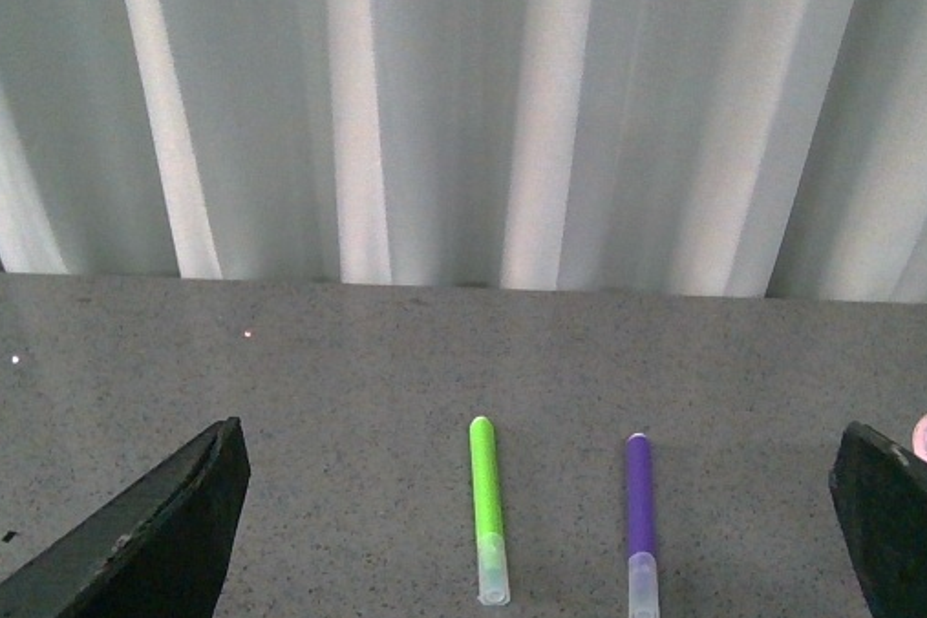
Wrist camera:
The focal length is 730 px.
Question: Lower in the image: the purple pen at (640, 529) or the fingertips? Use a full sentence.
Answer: In the image, the purple pen at (640, 529) appears lower than the fingertips.

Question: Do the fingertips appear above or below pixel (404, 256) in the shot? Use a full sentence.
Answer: The fingertips appear below pixel (404, 256) in the shot.

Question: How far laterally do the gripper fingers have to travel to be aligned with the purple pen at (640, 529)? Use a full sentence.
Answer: Seen from the wrist camera, the purple pen at (640, 529) is offset from the fingertips by 93 mm to the right.

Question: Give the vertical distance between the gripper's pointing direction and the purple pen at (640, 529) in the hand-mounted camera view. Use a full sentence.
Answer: From the hand camera's perspective, the purple pen at (640, 529) is offset from the gripper centerline by 259 mm down.

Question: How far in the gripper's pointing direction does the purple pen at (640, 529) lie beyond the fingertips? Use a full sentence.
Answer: Ignoring sideways offset, the purple pen at (640, 529) is ahead of the fingertips along the approach axis by 222 mm.

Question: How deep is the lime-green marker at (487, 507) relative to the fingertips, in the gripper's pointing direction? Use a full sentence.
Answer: The approach-axis offset between the TCP and the lime-green marker at (487, 507) is 233 mm.

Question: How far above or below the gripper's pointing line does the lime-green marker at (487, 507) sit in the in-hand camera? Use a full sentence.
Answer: Looking through the wrist camera, the vertical separation between the gripper's forward line and the lime-green marker at (487, 507) is 253 mm down.

